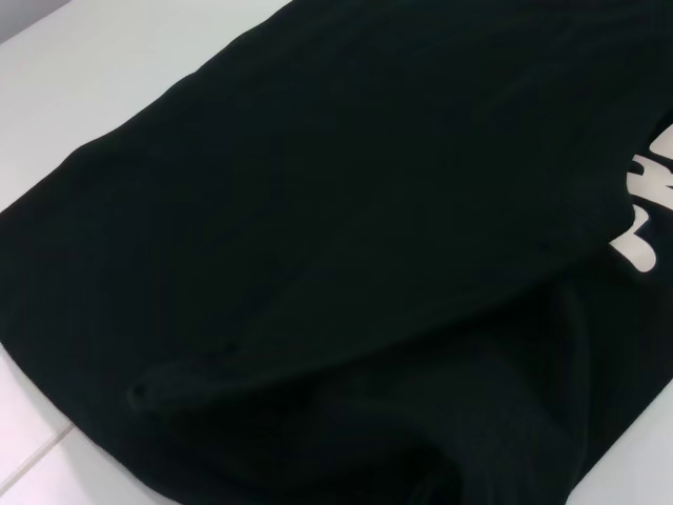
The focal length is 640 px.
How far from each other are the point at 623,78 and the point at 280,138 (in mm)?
199

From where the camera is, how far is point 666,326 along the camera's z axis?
0.237 metres

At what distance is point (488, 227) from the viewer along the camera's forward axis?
0.974ft

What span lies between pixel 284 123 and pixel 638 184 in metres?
0.217

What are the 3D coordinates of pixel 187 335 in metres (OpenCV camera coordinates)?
(-0.067, 0.037, 0.302)

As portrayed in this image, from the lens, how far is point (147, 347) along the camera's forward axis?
0.304 m

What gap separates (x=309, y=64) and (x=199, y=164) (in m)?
0.118

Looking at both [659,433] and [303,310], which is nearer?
[659,433]

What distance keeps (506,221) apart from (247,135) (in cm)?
19.2

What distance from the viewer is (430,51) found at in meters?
0.426

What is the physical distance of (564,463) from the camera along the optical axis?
211 millimetres

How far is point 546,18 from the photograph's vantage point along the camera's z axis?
16.11 inches

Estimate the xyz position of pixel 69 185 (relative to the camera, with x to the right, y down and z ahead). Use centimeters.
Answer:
(-17.4, -4.7, 43.4)

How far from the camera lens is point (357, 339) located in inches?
10.53

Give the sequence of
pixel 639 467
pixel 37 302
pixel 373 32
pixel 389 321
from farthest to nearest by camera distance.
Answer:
pixel 373 32, pixel 37 302, pixel 389 321, pixel 639 467

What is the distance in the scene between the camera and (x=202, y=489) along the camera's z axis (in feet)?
0.797

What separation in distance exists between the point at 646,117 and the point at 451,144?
9.5 centimetres

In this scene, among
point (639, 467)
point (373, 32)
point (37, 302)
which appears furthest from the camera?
point (373, 32)

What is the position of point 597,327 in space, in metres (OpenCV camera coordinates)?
(0.101, 0.027, 0.244)

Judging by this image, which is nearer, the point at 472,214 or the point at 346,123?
the point at 472,214

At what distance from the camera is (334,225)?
13.03 inches

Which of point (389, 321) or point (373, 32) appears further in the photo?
point (373, 32)

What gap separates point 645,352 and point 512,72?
0.206m
